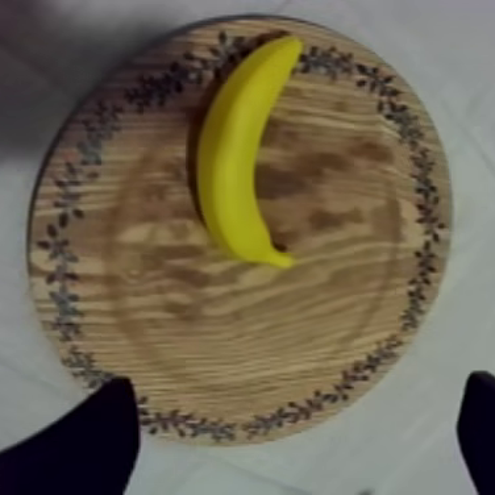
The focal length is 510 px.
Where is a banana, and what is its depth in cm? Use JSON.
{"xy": [237, 117], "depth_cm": 28.3}
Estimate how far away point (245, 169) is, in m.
0.295
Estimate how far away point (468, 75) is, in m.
0.377
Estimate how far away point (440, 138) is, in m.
0.384
